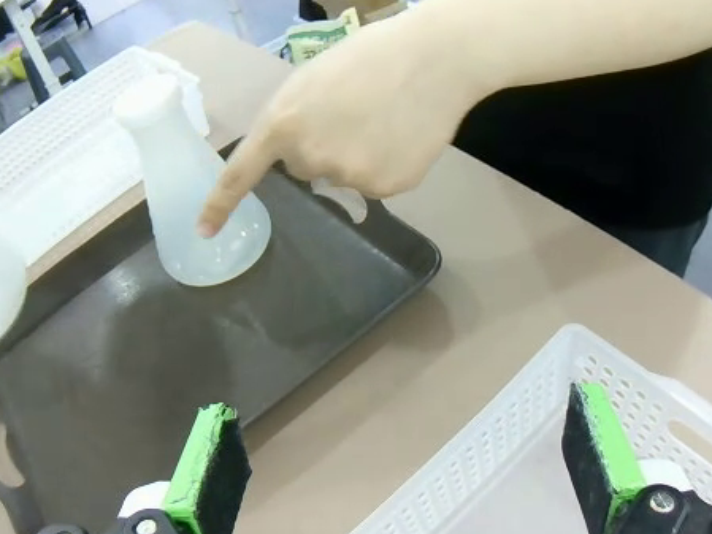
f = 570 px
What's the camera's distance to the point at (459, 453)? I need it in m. I'd estimate 0.290 m.
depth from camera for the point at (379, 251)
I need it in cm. The depth is 47.7 cm.
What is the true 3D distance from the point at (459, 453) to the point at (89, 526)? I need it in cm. roughly 27.6 cm
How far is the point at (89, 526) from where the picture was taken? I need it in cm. Roughly 36.0 cm from the viewpoint.
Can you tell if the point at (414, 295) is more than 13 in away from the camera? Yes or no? yes
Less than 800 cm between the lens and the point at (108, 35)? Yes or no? yes
